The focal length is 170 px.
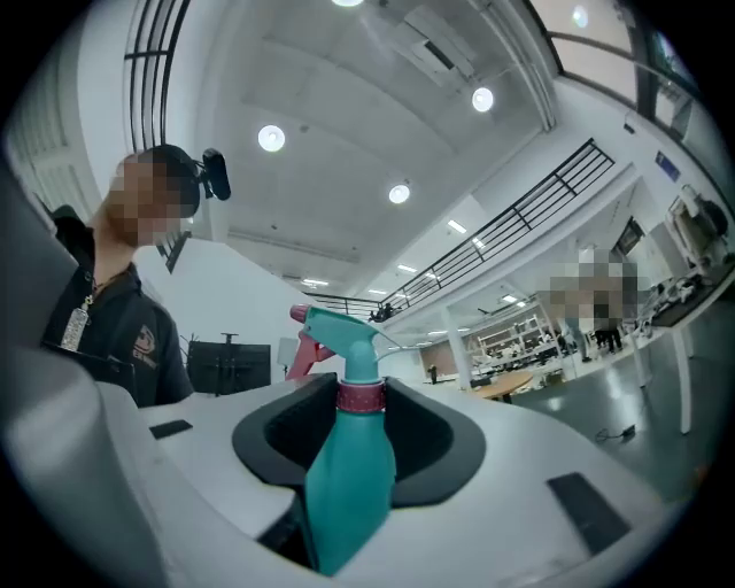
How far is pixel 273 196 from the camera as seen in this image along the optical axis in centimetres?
403.4

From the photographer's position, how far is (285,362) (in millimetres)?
2289

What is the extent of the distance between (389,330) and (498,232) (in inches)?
162.24

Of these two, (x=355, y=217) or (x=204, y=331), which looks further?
(x=355, y=217)

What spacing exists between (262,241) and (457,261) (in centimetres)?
592.2

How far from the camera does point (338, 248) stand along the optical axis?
5913 mm

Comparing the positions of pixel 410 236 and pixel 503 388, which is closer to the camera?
pixel 503 388

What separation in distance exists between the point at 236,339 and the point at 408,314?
415.6cm

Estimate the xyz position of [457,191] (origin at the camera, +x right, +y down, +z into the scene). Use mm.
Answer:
(2698, -2878, 4213)

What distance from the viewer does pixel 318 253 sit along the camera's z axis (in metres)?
5.958

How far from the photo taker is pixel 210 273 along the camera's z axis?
7.581ft

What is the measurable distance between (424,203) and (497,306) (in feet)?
12.323

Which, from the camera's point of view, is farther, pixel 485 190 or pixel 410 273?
pixel 410 273

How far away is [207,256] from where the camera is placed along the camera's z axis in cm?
237.7

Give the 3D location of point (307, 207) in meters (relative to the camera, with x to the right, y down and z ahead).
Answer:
(-1.580, -2.366, 4.468)

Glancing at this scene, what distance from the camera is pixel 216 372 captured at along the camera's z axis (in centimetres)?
173.9

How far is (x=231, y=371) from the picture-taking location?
6.125 ft
